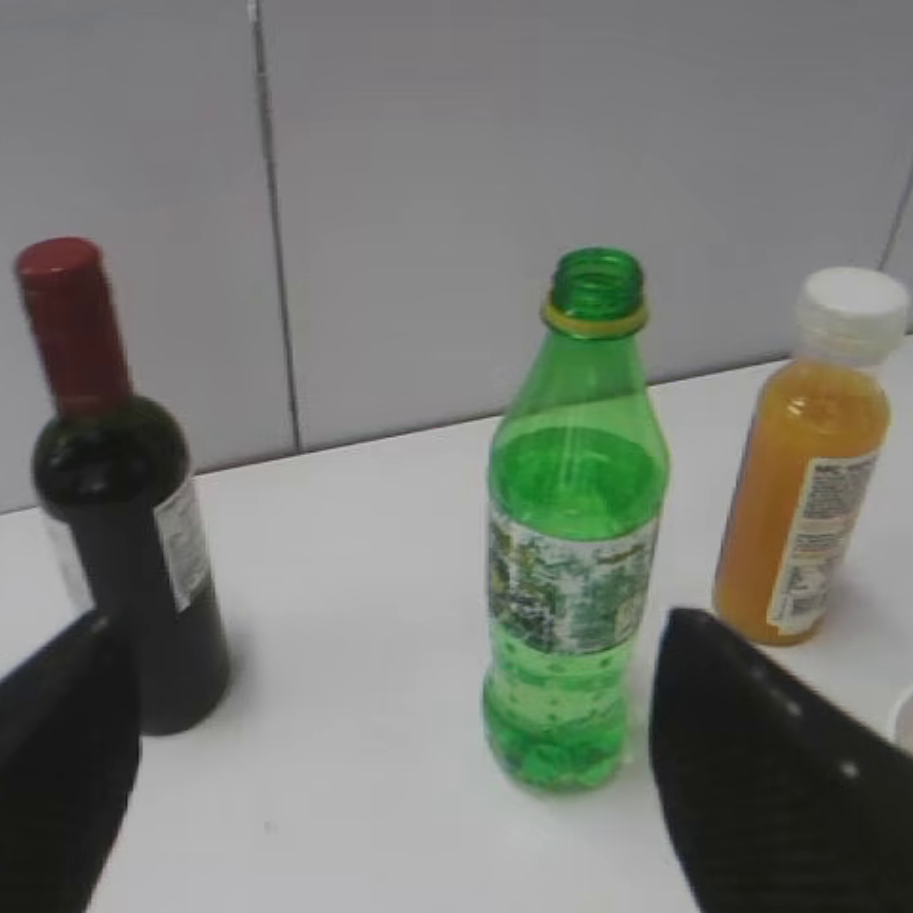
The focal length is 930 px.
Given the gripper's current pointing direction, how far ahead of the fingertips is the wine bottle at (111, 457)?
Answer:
~19.5 cm.
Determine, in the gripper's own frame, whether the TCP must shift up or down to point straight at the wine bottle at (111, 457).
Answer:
Down.
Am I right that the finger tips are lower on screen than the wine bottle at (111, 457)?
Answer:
Yes.
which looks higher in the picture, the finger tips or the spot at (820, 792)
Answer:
The finger tips.
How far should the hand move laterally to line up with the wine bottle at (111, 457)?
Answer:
Left: 9.4 cm.
